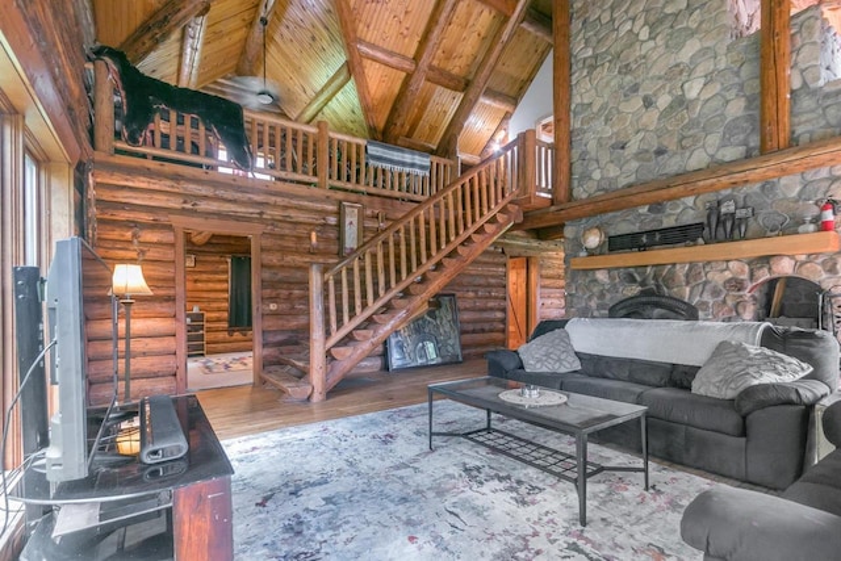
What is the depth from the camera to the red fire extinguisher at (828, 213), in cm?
376.0
